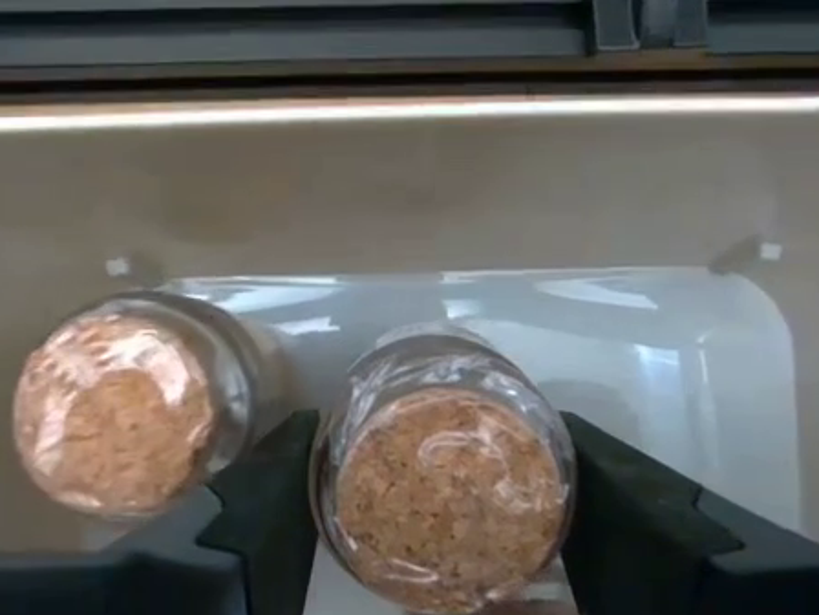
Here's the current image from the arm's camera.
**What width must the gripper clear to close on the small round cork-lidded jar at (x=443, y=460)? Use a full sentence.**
The estimated width of the small round cork-lidded jar at (x=443, y=460) is 0.04 m.

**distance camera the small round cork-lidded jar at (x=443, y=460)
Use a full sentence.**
From the lens, the small round cork-lidded jar at (x=443, y=460) is about 0.08 m away.

